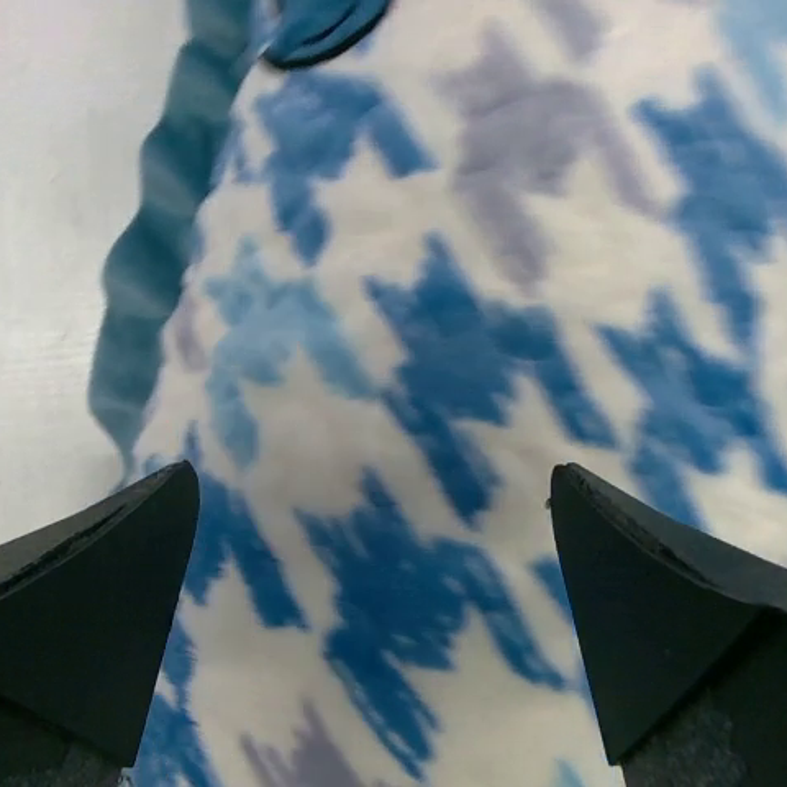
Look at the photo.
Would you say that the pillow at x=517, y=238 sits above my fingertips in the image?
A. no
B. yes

B

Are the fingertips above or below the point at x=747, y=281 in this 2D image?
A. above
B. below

B

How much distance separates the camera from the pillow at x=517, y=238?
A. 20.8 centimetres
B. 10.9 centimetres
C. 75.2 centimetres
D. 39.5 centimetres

A

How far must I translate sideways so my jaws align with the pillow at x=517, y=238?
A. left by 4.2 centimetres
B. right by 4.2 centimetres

B

